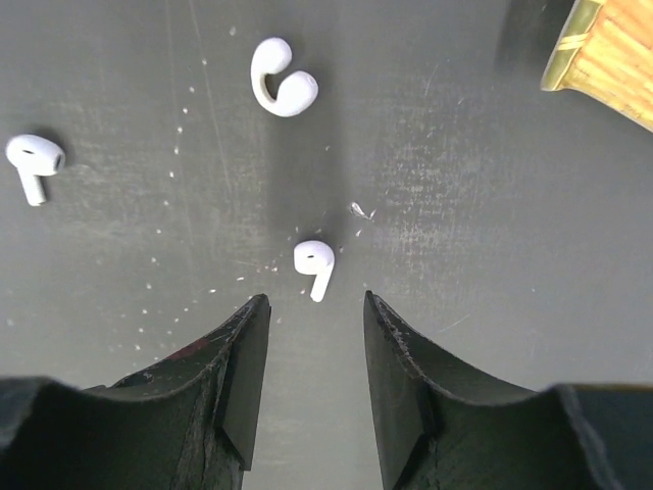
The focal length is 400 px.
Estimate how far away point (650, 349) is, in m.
0.215
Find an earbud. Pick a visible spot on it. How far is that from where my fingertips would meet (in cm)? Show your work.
Where the fingertips would meet: pixel (316, 302), depth: about 14.9 cm
Earbud: pixel (272, 55), depth: about 14.6 cm
Ahead = object depth - fingertip depth = 14.6 - 14.9 = -0.3 cm
Right of the fingertips: about -1.6 cm
Down from the fingertips: about -9.1 cm
Distance = sqrt(ahead^2 + right^2 + down^2) = sqrt((-0.3)^2 + (-1.6)^2 + (-9.1)^2) = 9.2 cm
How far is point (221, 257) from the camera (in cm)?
18.9
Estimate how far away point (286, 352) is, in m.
0.212
